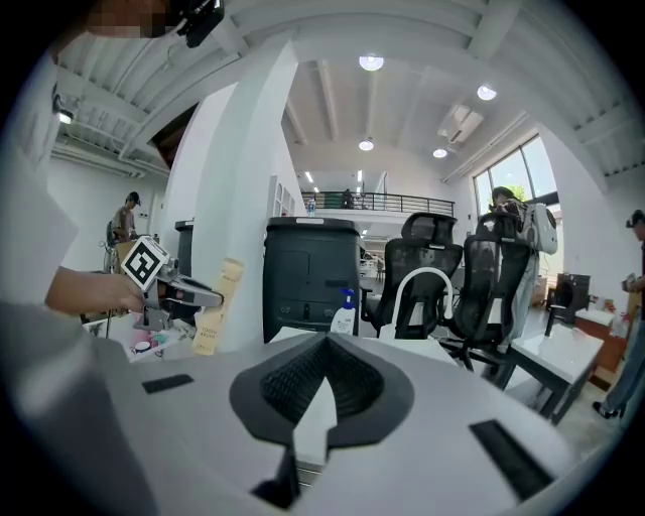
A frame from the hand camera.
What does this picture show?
It shows a fisheye view from a gripper-mounted camera of a large white workspace with office chairs, tables and several people.
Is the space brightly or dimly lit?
Brightly lit
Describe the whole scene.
A wide fisheye view shows a bright, white-walled indoor space with a high ceiling, round lights and a railed upper level. Two black mesh office chairs and a large dark bin-like container stand in the middle, with a spray bottle in front of them. Several people are around the room, and at the left an arm reaches out beside a hand-held device with a black and white square marker.
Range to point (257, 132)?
0.52 metres
